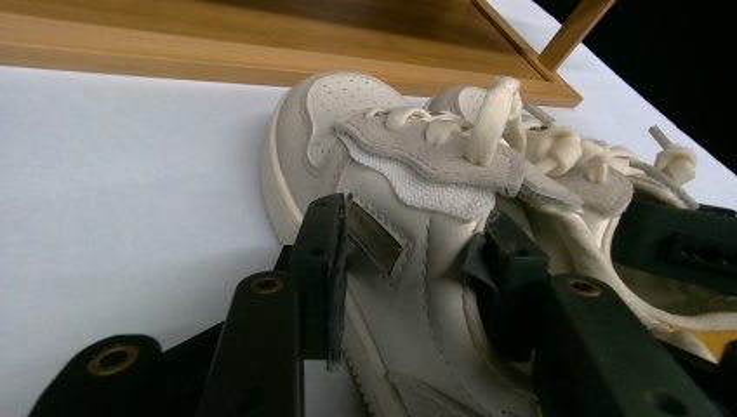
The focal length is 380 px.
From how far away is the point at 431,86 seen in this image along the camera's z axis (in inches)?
9.48

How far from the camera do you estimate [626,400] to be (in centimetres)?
4.7

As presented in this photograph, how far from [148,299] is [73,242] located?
0.03 m

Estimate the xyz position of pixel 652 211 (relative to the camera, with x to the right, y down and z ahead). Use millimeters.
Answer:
(86, 1, 113)

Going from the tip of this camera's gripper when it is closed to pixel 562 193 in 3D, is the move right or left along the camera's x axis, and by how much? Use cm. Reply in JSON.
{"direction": "right", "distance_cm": 3.8}

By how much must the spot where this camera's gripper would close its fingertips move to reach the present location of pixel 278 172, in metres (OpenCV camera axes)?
(-0.039, -0.019, 0.012)

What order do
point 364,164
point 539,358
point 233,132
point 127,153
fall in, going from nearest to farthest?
point 539,358 < point 364,164 < point 127,153 < point 233,132

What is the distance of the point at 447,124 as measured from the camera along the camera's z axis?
0.325 feet

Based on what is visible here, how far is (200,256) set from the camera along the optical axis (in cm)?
12.4

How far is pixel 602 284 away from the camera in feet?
0.23

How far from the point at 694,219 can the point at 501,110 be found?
0.07 meters

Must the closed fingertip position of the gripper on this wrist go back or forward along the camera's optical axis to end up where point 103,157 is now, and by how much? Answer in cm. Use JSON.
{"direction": "forward", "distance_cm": 2.0}

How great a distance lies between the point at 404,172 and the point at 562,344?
0.159ft

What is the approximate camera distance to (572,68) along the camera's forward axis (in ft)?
1.28

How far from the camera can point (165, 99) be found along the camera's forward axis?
0.16m

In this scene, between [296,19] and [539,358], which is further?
[296,19]

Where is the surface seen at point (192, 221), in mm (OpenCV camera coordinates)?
(-62, 4, 131)

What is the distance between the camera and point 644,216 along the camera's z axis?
0.378 feet

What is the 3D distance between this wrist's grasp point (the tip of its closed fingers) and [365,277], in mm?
23

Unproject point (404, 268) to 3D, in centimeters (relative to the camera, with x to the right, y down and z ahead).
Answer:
(0.8, 1.4, 8.6)

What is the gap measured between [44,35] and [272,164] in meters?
0.11

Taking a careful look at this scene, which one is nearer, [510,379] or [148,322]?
[510,379]

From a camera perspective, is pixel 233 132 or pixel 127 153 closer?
pixel 127 153

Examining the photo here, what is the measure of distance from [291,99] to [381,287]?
8.0 cm

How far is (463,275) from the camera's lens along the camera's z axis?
0.265ft

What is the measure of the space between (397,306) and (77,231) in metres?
0.10

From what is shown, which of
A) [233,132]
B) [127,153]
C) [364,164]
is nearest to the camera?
[364,164]
